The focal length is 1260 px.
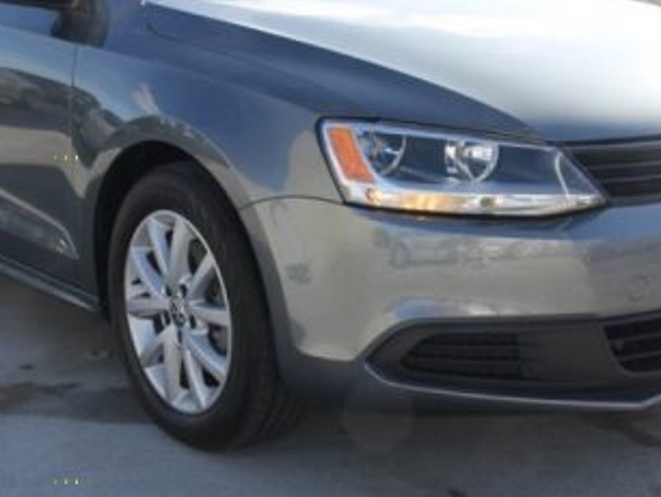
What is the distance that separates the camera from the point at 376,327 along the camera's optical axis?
107 inches

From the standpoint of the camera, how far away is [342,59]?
287 centimetres

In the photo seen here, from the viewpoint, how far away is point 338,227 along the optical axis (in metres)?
2.72

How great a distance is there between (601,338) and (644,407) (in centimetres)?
19

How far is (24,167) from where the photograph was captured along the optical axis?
3717 millimetres

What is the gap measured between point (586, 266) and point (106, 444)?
142 cm

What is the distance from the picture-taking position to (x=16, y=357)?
4078 millimetres

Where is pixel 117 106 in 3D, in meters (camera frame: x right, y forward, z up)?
(-0.55, 3.25, 0.37)

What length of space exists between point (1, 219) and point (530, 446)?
1777 millimetres

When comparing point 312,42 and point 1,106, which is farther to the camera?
point 1,106

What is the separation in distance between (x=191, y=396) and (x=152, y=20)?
977 millimetres

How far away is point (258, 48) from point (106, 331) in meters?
1.63

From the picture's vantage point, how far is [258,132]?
9.36 feet

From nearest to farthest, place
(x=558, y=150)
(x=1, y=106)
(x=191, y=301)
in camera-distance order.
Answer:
(x=558, y=150)
(x=191, y=301)
(x=1, y=106)

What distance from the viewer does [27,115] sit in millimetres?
3648

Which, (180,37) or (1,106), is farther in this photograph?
(1,106)

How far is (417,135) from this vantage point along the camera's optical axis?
270 cm

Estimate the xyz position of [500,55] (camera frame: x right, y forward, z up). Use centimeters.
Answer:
(40, 301, 46)

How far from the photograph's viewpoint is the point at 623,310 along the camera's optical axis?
2.71 metres

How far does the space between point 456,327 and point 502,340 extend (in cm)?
11

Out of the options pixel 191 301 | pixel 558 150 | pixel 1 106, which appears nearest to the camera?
pixel 558 150

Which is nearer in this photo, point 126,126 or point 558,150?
point 558,150

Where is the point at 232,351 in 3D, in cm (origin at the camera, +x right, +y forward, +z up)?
(-24, 302, -25)
